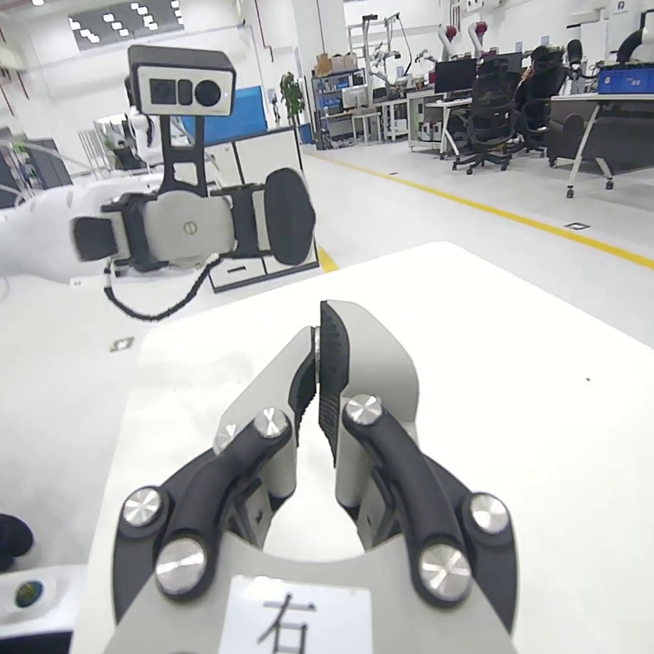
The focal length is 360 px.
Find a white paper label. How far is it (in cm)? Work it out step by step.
Position in the image: (280, 626)
Edge pixels: (224, 619), (372, 636)
Span in pixels = √((372 − 224)² + (636 − 619)²) = 149 px
Physical span ≈ 2.3 cm
Distance from the camera = focal length × physical span ÷ span in pixels = 360 × 2.3 ÷ 149 = 5.6 cm
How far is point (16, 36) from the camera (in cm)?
497.6
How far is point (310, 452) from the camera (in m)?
0.352
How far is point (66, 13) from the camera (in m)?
5.010
